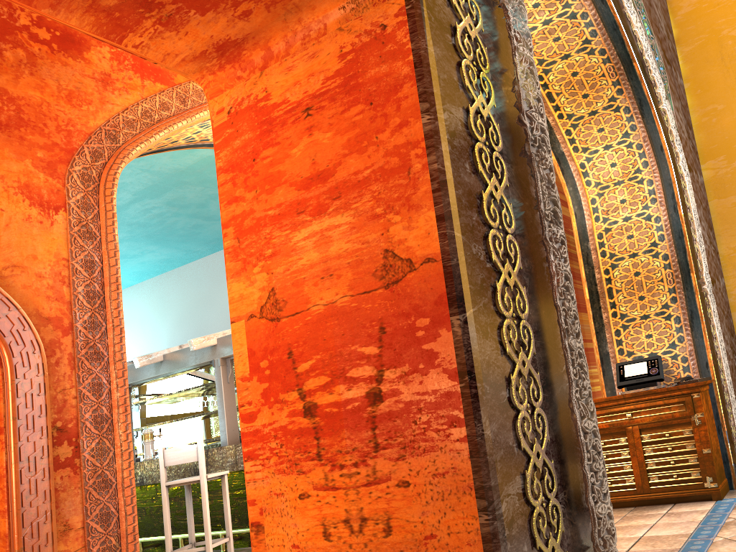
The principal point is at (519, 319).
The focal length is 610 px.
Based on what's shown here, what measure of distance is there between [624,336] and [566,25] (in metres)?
2.97

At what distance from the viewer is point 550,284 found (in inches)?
105

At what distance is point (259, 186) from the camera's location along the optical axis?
8.14ft

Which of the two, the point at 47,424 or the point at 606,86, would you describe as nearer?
the point at 47,424

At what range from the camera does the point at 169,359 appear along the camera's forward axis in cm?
816

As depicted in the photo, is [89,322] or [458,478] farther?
[89,322]

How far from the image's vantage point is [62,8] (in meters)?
2.10

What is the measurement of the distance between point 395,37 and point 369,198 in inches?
22.9

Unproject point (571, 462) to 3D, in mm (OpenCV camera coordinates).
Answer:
(236, 582, 2498)

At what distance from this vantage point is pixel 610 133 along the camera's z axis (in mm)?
6092

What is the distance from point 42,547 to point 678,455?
15.3 ft

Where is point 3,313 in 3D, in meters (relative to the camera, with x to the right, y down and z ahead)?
(-3.00, -0.04, 3.59)

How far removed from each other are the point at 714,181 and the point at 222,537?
7.40 metres

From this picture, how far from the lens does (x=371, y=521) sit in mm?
2130

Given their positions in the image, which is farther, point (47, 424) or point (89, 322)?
point (89, 322)

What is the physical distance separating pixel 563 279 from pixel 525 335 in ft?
1.27

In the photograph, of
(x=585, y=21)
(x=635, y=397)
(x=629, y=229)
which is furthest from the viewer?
(x=629, y=229)

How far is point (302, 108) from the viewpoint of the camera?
7.83 ft

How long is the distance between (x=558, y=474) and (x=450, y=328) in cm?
78

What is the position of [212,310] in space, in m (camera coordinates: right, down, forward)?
(-5.01, -0.15, 10.10)

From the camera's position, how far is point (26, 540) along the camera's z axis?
3.46 m

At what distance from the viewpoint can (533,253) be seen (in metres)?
2.59

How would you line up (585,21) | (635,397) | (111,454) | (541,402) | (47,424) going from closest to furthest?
(541,402) → (47,424) → (111,454) → (585,21) → (635,397)
